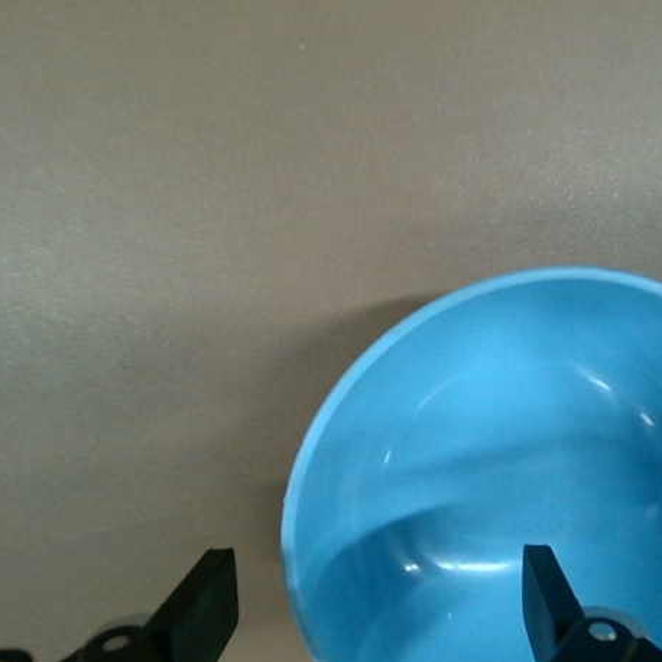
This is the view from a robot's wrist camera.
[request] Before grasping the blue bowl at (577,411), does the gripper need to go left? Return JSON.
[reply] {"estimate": false}
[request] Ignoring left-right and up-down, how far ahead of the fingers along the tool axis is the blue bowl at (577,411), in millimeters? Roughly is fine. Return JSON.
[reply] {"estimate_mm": 18}
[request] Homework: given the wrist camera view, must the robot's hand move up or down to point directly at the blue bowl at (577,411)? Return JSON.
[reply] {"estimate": "up"}
